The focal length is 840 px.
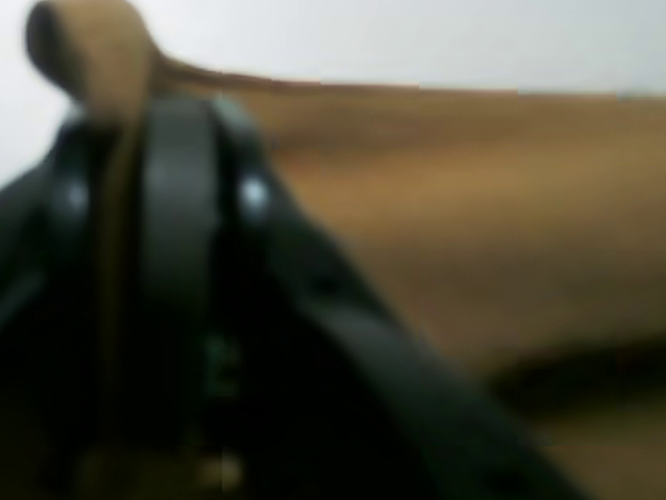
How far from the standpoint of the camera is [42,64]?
6.49 inches

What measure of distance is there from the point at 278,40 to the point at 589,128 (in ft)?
0.219

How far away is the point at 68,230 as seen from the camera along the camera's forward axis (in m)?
0.095

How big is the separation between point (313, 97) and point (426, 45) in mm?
34

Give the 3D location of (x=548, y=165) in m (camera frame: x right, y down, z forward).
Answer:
(0.041, -0.017, 0.181)

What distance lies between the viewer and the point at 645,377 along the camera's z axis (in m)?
0.190

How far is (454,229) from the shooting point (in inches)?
6.69

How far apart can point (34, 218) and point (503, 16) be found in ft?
0.467

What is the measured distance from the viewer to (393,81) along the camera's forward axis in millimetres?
194

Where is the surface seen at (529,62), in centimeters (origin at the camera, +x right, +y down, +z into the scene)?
(4.3, -4.3, 20.7)

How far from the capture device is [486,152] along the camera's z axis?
17.8cm

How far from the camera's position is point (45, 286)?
0.090 meters

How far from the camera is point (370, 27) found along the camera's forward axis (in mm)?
193

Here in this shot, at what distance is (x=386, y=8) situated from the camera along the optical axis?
195 mm

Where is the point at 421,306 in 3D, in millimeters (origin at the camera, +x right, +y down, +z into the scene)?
(16, 11, 169)
